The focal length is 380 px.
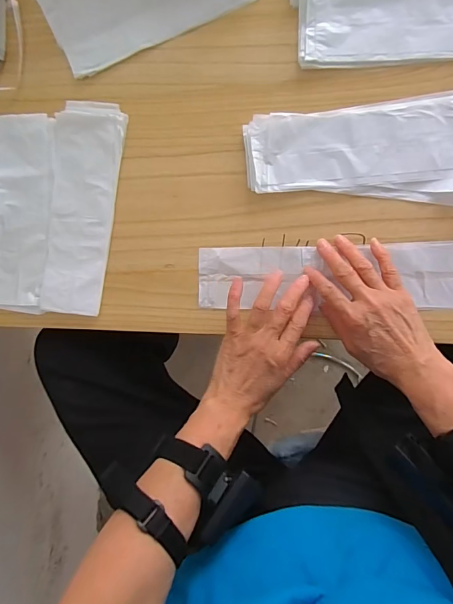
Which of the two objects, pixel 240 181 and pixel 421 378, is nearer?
pixel 421 378

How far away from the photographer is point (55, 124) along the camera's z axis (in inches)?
17.97

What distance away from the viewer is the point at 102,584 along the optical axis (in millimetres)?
293

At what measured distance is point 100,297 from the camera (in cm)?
47.9

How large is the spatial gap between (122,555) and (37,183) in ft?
1.34

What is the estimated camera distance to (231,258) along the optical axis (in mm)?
451

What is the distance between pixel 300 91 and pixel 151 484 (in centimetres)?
43.5

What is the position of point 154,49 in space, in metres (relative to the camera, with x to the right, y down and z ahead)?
(-0.087, -0.310, 0.438)

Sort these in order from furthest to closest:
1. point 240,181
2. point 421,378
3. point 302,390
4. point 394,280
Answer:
point 302,390
point 240,181
point 394,280
point 421,378

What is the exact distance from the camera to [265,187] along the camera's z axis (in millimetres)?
432

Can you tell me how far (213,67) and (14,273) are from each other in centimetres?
35.8

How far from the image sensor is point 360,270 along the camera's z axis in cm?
39.7

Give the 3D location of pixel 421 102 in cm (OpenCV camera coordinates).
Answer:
(21.4, -22.1, 40.2)

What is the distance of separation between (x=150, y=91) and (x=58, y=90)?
12.2cm

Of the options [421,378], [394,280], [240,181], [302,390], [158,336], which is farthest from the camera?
[302,390]

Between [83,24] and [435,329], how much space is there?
1.773 ft

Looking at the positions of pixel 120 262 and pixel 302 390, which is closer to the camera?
pixel 120 262

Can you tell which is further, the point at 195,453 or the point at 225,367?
the point at 225,367

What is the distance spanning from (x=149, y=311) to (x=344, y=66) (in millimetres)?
364

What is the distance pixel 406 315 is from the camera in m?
0.38

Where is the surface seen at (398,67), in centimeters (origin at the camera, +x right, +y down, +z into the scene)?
(18.9, -25.9, 39.8)

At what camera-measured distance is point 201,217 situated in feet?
1.49

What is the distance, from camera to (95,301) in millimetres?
478
